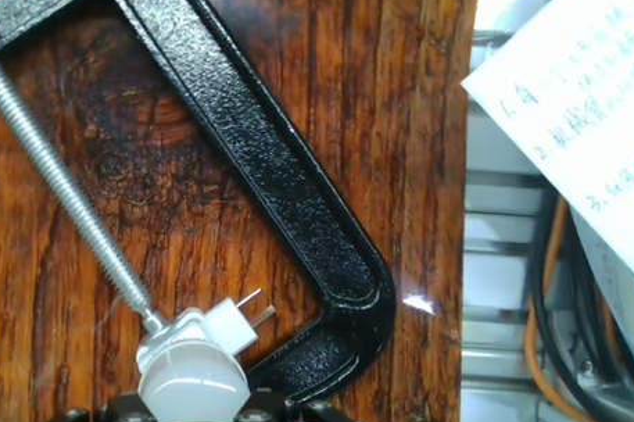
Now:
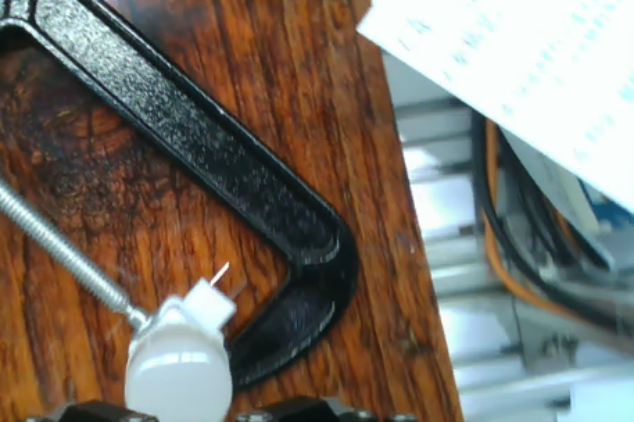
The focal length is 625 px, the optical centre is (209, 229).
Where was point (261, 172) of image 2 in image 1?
[316, 203]
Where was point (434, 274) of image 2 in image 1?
[465, 352]
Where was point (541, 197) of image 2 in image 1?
[595, 300]
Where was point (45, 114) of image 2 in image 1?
[110, 89]
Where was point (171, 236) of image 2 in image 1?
[205, 246]
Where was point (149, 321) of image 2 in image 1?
[166, 329]
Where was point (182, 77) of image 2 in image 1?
[260, 85]
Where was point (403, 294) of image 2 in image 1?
[428, 366]
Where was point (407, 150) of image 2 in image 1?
[468, 217]
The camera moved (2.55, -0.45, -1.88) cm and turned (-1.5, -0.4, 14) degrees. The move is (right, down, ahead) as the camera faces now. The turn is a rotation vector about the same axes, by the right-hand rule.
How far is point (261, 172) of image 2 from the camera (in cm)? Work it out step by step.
Match in image 1: (316, 203)
Lens distortion: small
With the camera's turn undone = (316, 203) rotated by (1.5, 0.4, -14) degrees = (309, 161)
Parallax in x = 309 - 261 = 48 px
Pixels from centre = 309 - 209 = 100 px
Depth = (focal length * move right - pixels from centre * move ahead) / parallax = (625 * 2.55 - 100 * (-1.88)) / 48 = (1593.75 - (-188)) / 48 = 1781.75 / 48 = 37.1 cm
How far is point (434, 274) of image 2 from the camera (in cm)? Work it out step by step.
Match in image 1: (465, 352)
Lens distortion: small
With the camera's turn undone = (465, 352) rotated by (1.5, 0.4, -14) degrees = (489, 270)
Parallax in x = 489 - 434 = 55 px
Pixels from centre = 489 - 209 = 280 px
Depth = (focal length * move right - pixels from centre * move ahead) / parallax = (625 * 2.55 - 280 * (-1.88)) / 55 = (1593.75 - (-526.4)) / 55 = 2120.15 / 55 = 38.5 cm
